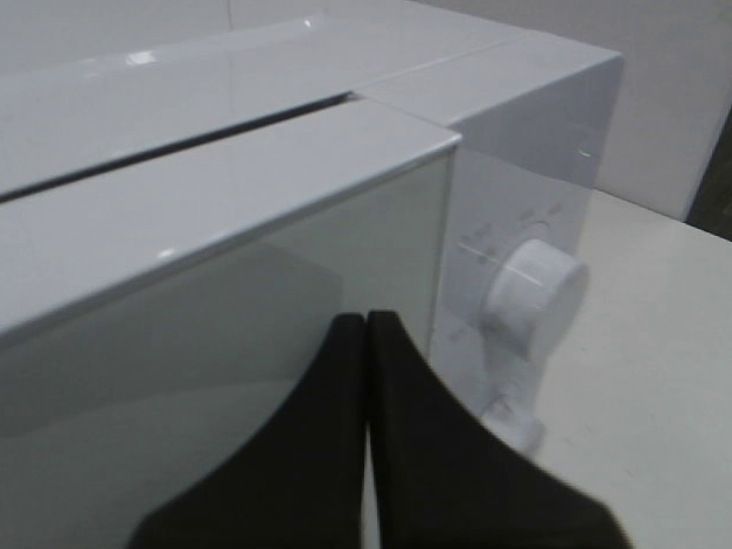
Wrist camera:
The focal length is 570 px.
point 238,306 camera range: 100 mm.
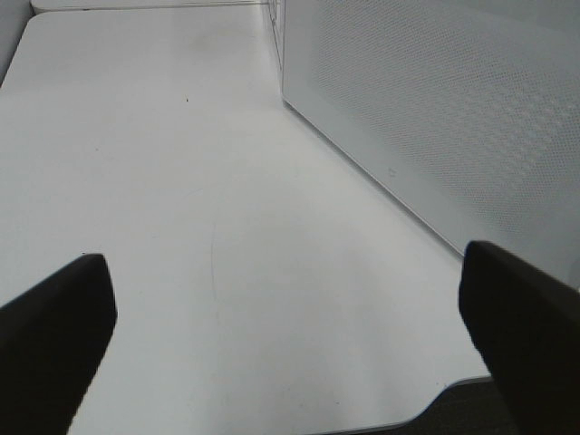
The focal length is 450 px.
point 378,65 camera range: 386 mm.
